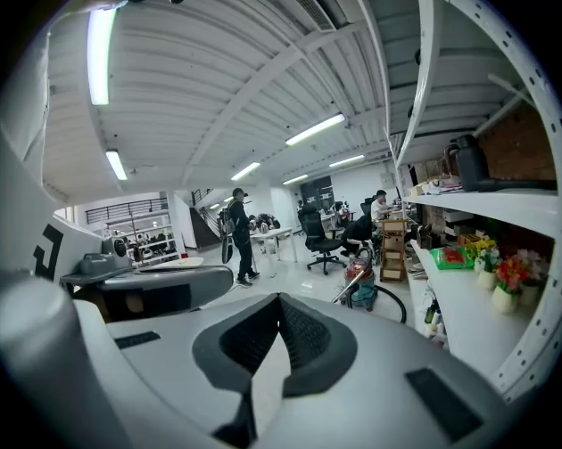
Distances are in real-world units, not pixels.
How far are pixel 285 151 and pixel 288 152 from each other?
0.573ft

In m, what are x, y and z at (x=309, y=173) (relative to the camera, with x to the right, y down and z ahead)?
(1.103, -2.021, 5.046)

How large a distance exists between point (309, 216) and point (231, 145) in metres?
2.36

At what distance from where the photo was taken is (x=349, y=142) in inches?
138.50

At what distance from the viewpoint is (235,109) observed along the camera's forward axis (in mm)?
1531

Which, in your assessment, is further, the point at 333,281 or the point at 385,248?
the point at 333,281

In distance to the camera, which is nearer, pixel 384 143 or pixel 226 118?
pixel 226 118

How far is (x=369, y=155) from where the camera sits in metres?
4.07

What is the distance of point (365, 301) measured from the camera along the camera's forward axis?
3.577 feet

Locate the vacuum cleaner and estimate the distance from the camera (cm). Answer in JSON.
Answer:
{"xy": [363, 285], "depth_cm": 109.1}

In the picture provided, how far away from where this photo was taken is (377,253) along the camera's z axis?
1.88 metres

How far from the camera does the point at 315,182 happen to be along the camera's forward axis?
5.29 meters

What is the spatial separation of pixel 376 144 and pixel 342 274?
4.33 meters

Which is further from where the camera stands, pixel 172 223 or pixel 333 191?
pixel 333 191

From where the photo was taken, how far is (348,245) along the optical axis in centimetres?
246.3

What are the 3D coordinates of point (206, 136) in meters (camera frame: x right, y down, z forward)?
(-1.397, -1.664, 2.085)

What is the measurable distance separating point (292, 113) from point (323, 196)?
362.1 centimetres

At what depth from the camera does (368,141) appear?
3.41m
